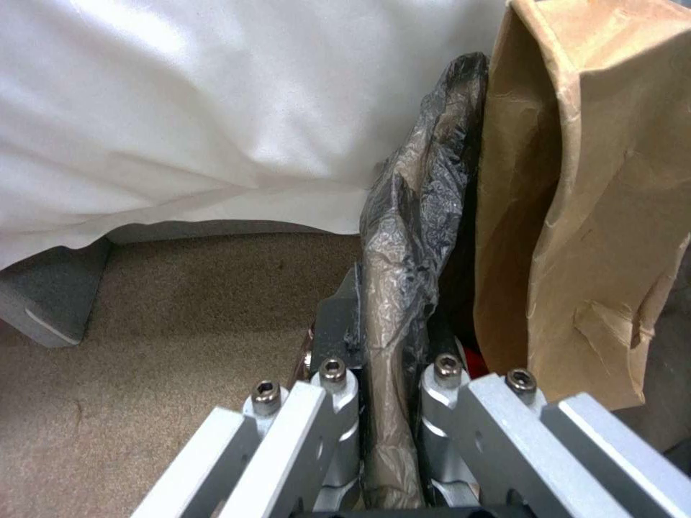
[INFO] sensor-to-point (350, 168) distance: 8.5 inches.
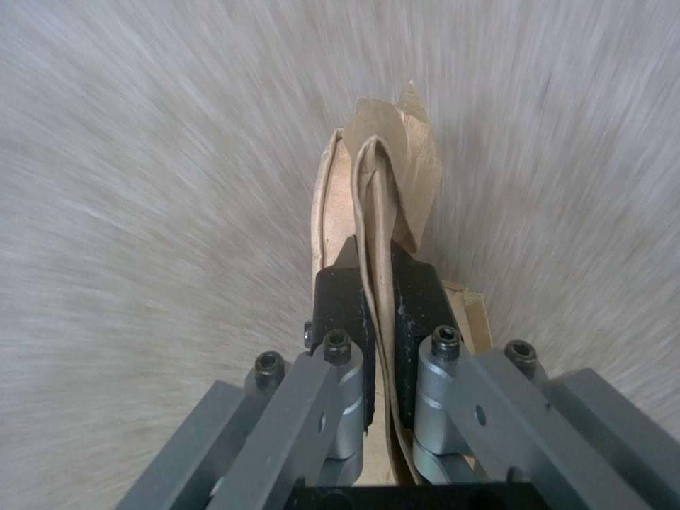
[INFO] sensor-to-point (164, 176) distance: 8.8 inches.
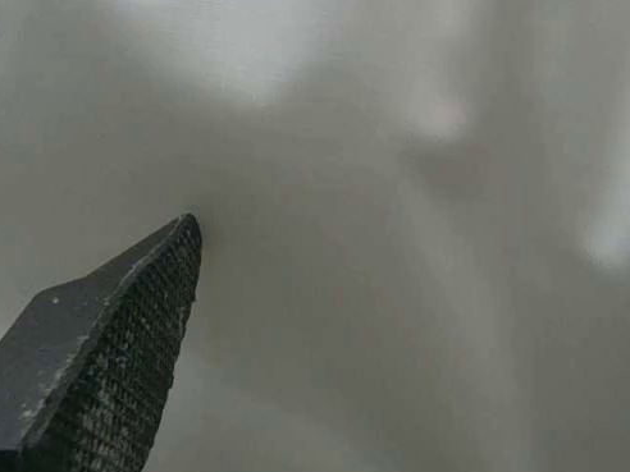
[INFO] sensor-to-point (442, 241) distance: 5.9 inches.
